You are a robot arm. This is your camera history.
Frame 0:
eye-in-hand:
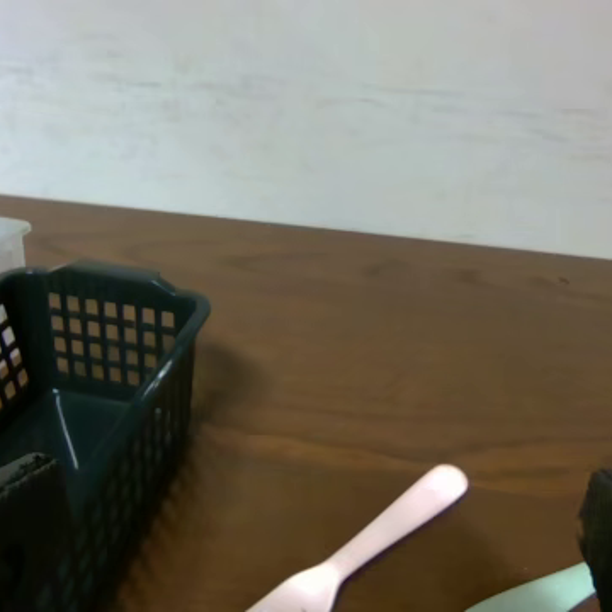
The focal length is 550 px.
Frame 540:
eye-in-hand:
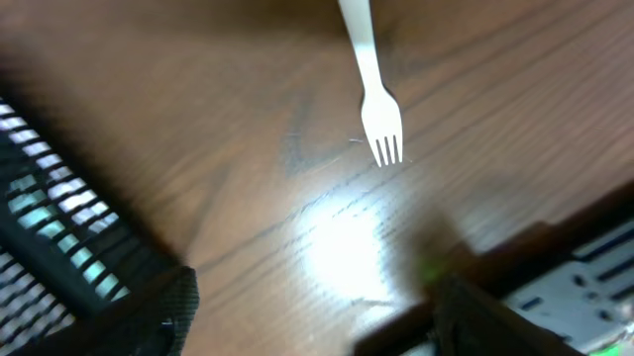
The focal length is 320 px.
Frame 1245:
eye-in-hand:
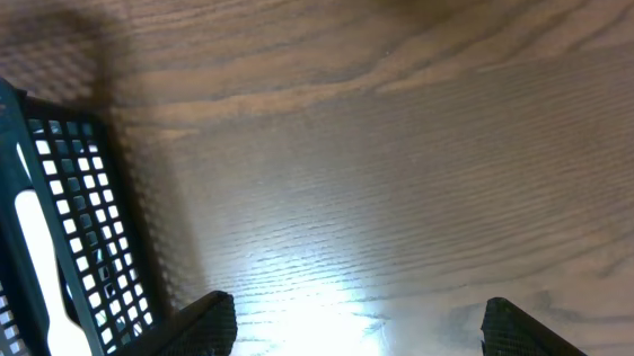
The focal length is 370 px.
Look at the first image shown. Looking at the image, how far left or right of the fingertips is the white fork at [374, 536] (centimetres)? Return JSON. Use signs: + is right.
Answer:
{"right_cm": 2.7}
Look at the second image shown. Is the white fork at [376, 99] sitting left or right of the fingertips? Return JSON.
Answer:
{"value": "right"}
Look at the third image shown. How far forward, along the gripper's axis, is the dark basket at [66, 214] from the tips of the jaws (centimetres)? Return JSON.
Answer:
{"value_cm": 11.8}
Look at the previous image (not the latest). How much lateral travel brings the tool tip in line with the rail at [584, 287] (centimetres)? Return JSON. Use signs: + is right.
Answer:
{"right_cm": 17.7}
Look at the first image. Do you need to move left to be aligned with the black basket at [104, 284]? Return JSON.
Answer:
{"value": true}
